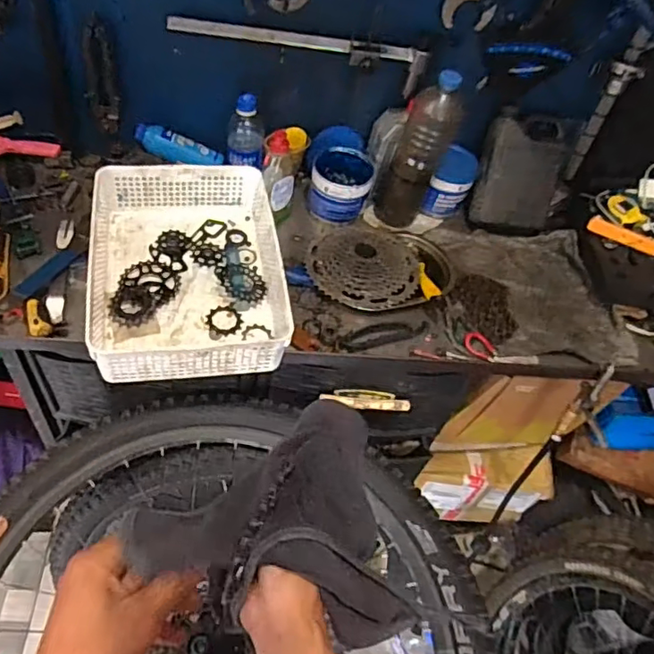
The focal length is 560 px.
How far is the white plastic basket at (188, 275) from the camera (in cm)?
78.4
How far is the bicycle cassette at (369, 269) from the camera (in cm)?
86.4
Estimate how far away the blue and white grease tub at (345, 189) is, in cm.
95.5
